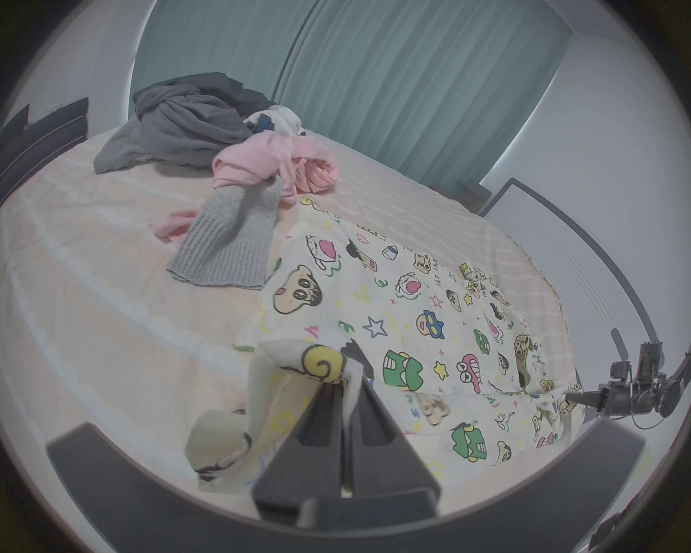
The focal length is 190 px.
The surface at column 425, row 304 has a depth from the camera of 0.250 m.
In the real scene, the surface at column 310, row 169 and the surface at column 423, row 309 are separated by 0.291 m, point to point.
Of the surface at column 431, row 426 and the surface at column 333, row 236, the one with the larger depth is the surface at column 333, row 236.
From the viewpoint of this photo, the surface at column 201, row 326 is 0.121 m away.
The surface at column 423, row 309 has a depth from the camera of 0.241 m.
